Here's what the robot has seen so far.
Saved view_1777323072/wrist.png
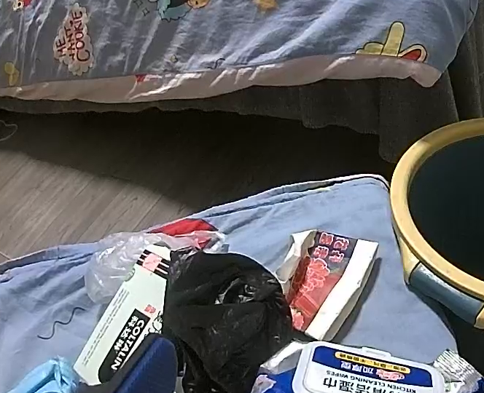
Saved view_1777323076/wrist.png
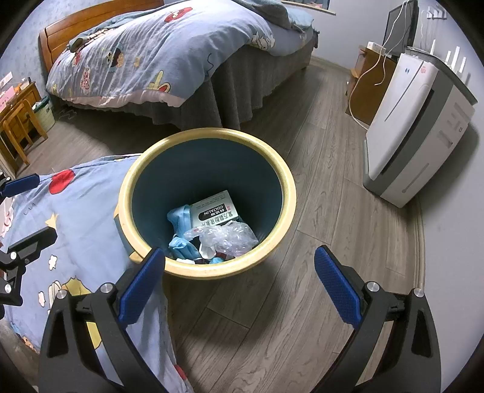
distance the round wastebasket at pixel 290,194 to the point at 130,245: 0.224 m
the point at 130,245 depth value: 0.198 m
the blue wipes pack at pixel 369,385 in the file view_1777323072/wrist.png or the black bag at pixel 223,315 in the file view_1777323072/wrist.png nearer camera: the blue wipes pack
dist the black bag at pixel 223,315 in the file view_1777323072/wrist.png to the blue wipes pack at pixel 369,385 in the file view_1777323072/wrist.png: 0.110 m
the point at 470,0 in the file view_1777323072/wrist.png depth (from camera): 0.395 m
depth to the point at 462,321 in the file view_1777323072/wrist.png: 0.310 m
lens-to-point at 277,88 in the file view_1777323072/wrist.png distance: 0.700 m
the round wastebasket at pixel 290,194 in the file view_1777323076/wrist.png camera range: 0.250 m
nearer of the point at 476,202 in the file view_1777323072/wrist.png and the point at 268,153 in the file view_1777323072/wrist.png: the point at 476,202 in the file view_1777323072/wrist.png
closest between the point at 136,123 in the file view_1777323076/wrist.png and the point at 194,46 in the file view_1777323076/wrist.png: the point at 194,46 in the file view_1777323076/wrist.png
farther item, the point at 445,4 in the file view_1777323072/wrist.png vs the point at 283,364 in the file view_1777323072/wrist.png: the point at 445,4 in the file view_1777323072/wrist.png
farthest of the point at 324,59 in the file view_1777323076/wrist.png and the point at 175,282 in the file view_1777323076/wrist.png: the point at 324,59 in the file view_1777323076/wrist.png
